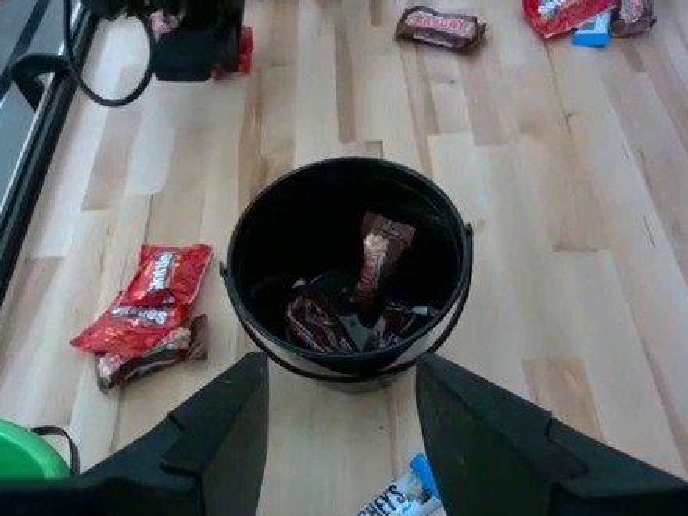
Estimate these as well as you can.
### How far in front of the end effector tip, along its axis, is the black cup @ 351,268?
approx. 11.6 in

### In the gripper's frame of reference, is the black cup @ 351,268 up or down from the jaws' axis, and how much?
down by 2.8 in

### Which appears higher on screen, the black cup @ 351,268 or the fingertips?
the black cup @ 351,268

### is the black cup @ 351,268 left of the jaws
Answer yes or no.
no

